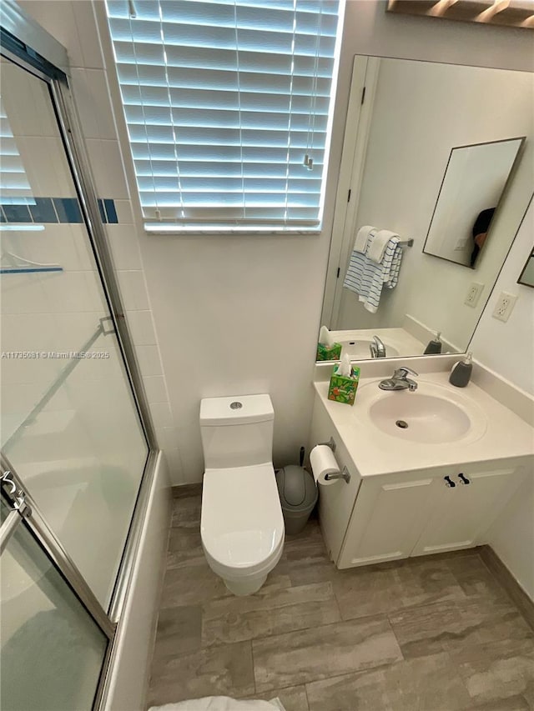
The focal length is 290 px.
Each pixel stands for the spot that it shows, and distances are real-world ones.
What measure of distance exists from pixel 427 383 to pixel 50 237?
1.67m

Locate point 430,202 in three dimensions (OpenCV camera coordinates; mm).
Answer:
(685, -638, 1211)

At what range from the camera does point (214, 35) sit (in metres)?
0.81

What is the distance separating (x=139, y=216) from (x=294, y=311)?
2.21 feet

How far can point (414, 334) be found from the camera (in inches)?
56.6

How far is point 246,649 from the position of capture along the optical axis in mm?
1148

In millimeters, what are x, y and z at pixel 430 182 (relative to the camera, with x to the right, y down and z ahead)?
(663, -705, 1177)

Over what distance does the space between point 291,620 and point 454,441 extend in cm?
101

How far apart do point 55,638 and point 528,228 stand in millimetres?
2141

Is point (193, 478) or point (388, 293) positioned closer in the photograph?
point (388, 293)

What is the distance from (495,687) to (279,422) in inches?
50.2

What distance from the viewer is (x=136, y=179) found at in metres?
0.94

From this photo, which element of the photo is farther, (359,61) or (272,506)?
(272,506)

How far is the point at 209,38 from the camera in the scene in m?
0.81

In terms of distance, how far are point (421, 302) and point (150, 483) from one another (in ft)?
5.08

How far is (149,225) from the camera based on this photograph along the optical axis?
1005 millimetres

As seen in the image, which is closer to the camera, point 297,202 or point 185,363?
point 297,202

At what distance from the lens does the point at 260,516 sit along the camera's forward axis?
3.91ft

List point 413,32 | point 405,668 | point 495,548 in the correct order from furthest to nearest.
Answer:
1. point 495,548
2. point 405,668
3. point 413,32

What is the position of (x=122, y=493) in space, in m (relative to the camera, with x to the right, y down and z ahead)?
(-0.66, 0.63, 1.31)

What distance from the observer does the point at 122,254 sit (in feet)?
3.40

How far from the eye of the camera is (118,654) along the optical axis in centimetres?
88

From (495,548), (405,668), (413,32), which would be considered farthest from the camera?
(495,548)
